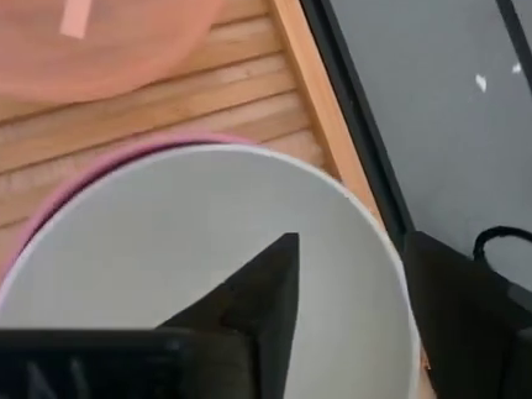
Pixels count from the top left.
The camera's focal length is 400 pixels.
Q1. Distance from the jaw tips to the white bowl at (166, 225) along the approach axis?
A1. Something like 2.8 in.

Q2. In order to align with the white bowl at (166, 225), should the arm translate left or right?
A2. I'd say left.

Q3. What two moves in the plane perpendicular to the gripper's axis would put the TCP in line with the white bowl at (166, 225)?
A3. Move 3.1 in left and 1.2 in down.

